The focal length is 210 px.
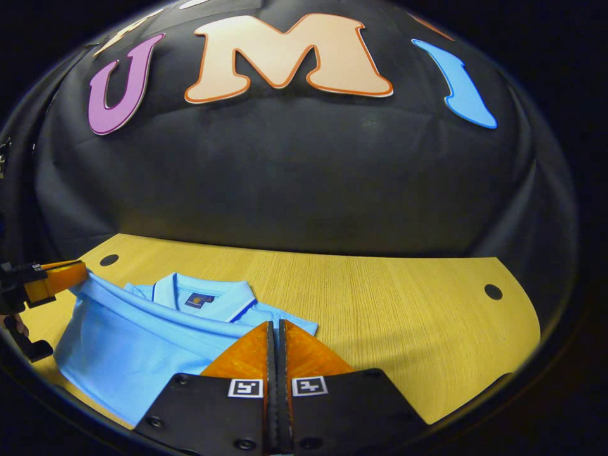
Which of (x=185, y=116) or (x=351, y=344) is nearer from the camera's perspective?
(x=351, y=344)

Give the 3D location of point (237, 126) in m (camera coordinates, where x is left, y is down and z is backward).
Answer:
(0.105, -0.195, -0.291)

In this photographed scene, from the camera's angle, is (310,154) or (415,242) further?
(415,242)

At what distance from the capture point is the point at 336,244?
0.40m

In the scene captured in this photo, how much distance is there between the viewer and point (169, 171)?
1.048 ft

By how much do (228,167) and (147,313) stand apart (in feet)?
0.99

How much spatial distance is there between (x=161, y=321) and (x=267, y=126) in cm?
37.2

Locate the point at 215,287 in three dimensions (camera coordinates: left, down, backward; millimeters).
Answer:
(138, 106, -285)

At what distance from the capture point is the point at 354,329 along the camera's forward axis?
9.01 inches

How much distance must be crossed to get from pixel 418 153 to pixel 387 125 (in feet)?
0.26

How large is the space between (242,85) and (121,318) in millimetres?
473

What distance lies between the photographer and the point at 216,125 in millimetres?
286

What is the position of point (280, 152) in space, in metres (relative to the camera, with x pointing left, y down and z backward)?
(0.035, -0.141, -0.315)

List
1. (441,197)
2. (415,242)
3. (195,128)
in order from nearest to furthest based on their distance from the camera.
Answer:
(195,128)
(441,197)
(415,242)

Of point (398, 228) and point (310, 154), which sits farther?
point (398, 228)

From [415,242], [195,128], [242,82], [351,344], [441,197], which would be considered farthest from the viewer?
[415,242]

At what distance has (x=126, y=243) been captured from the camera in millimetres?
379

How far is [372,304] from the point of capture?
27.5 cm

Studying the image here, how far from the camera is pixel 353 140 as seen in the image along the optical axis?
0.30 m

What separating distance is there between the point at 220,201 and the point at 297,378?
1.159 feet

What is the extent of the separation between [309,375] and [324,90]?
390 mm

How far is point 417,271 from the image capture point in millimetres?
354

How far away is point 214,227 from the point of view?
0.38 metres
